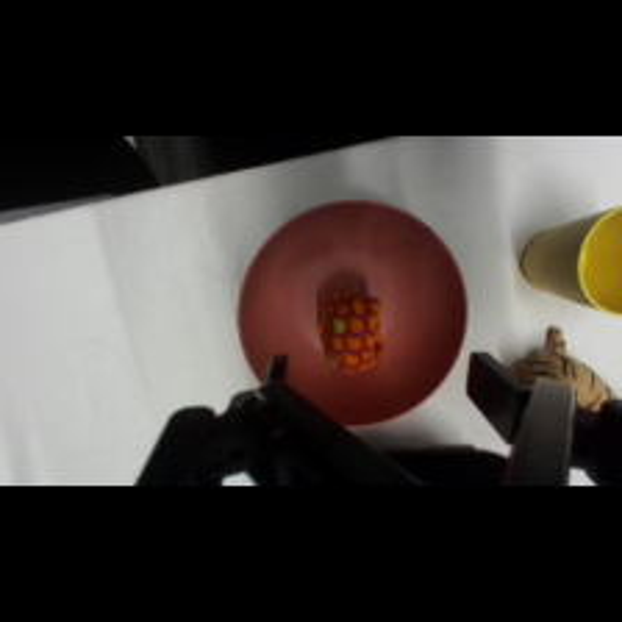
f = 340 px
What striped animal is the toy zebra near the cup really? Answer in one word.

Tiger

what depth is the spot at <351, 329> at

26.8 centimetres

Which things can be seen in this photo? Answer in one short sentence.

A red bowl holding a bumpy orange and purple object, a yellow cup, a toy tiger and a black gripper are in view on a white surface.

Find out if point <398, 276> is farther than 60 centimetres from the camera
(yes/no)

no

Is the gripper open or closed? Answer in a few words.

It is open.

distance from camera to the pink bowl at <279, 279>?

29.2 centimetres

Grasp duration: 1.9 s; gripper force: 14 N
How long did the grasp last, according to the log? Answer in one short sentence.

The grasp lasted 1.9 s.

